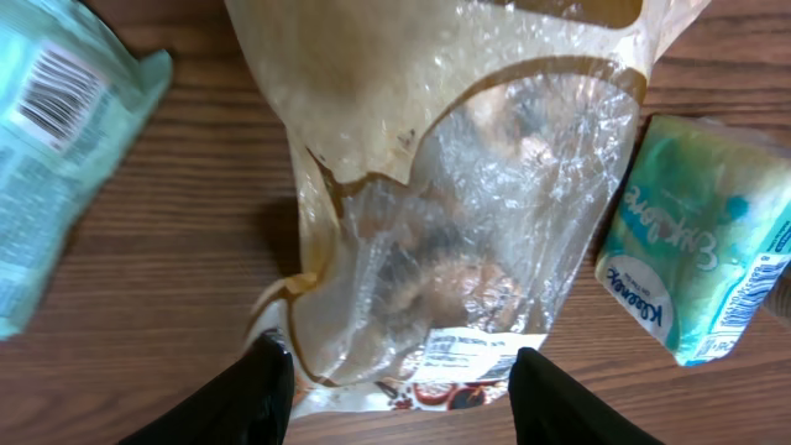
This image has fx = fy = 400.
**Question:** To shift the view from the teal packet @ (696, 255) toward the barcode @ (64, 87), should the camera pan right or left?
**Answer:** left

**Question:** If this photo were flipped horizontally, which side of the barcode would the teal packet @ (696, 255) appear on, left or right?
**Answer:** left

